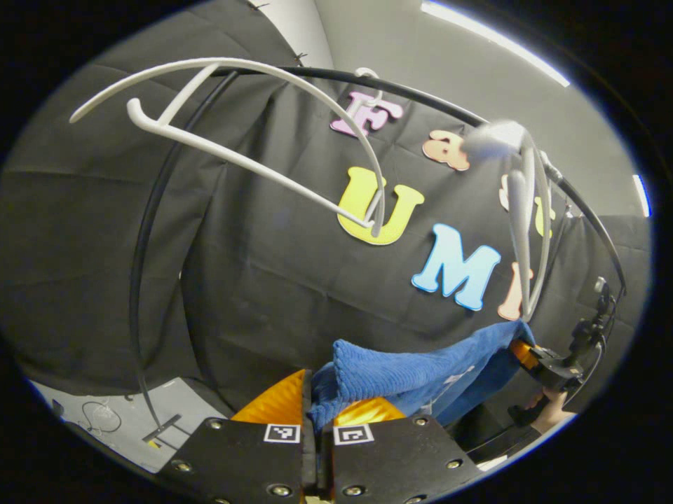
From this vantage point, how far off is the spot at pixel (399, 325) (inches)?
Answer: The camera sees the spot at pixel (399, 325) at a depth of 37.7 in.
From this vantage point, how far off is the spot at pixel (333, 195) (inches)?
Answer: The camera sees the spot at pixel (333, 195) at a depth of 38.2 in.
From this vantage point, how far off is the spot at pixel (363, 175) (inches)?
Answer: The camera sees the spot at pixel (363, 175) at a depth of 38.8 in.
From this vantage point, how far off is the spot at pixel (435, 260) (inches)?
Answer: The camera sees the spot at pixel (435, 260) at a depth of 38.9 in.
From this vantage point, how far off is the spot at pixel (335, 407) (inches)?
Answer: The camera sees the spot at pixel (335, 407) at a depth of 3.4 in.
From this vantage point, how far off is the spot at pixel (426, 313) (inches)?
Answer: The camera sees the spot at pixel (426, 313) at a depth of 38.2 in.
